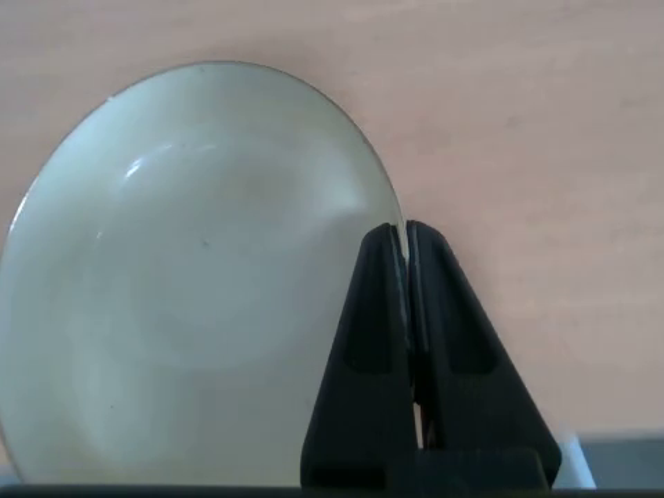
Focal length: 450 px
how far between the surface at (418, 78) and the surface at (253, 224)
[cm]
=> around 9.1 cm
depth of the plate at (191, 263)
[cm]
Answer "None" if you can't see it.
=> around 18.1 cm
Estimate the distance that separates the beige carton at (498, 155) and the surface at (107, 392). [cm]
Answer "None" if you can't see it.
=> None
